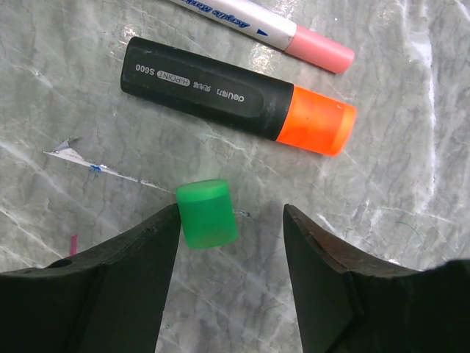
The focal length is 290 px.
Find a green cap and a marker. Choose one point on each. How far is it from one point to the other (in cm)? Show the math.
Green cap: at (204, 202), depth ≈ 13.9 cm
Marker: at (258, 104), depth ≈ 12.7 cm
Gap in the image plane ≈ 5.1 cm
Depth gap = 13.9 − 12.7 = 1.2 cm
Distance = √(gap in the image plane² + depth gap²) = √(5.1² + 1.2²) = 5.2 cm
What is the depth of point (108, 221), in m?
0.15
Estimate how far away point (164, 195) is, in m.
0.15
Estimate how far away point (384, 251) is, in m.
0.18
